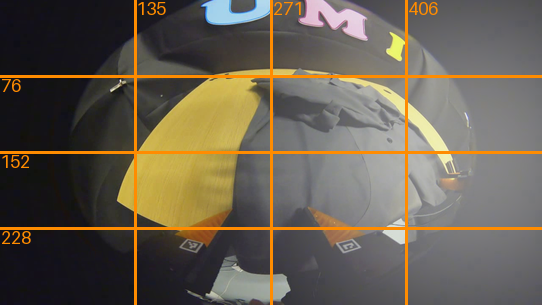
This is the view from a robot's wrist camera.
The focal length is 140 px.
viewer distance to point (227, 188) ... 168 mm
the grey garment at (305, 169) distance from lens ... 182 mm
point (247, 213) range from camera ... 143 mm
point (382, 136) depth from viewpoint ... 214 mm
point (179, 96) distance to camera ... 559 mm
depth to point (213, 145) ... 223 mm
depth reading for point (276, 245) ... 117 mm
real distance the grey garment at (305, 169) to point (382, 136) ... 205 mm
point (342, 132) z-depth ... 227 mm
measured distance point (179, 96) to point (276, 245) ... 827 mm
